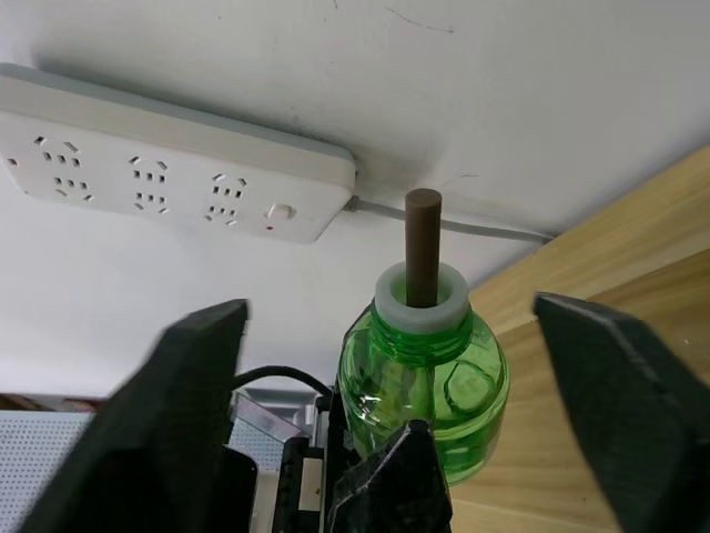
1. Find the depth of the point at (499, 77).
21.4 cm.
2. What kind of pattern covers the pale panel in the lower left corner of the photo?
It is covered with a regular grid of small dark dots.
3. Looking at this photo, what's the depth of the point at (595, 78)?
21.6 cm.
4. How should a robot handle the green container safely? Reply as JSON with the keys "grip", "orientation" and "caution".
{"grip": "hold the body gently from both sides", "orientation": "keep it upright", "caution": "avoid bumping the stick and keep any liquid away from the power strip"}
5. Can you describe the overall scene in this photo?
A small green see-through bottle with a brown stick rising from its neck is held up close to the camera, between dark gripper fingers. Behind it, a white power strip with a grey cable lies on a white surface, and light wood fills the right side.
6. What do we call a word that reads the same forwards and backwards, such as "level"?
It is called a palindrome.
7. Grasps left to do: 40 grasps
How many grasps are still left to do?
There are 40 grasps left to do.
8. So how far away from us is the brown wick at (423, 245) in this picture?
8.4 cm.
